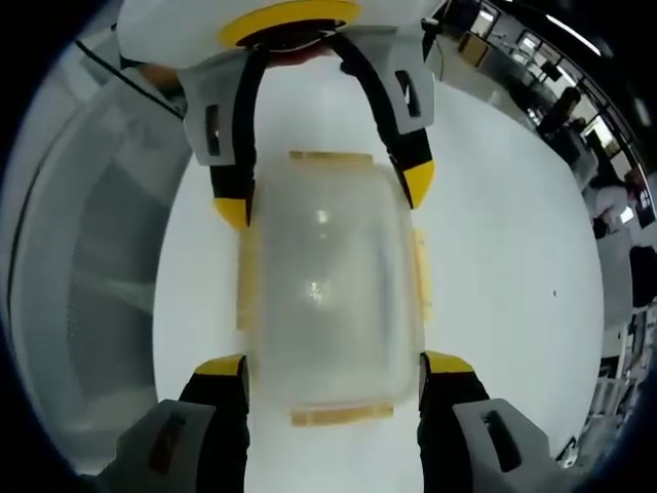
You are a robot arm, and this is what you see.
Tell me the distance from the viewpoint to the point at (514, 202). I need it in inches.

10.3 in

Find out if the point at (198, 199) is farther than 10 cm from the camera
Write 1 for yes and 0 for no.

1

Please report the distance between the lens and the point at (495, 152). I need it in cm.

29.4 cm

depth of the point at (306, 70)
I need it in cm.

29.9 cm

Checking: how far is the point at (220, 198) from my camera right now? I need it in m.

0.122 m

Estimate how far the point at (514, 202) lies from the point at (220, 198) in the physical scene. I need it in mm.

405 mm

